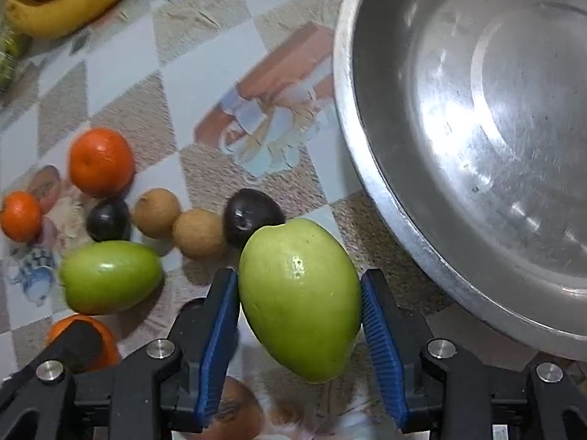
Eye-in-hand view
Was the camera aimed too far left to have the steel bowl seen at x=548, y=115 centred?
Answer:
yes
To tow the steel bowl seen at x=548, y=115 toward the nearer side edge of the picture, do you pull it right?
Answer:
yes
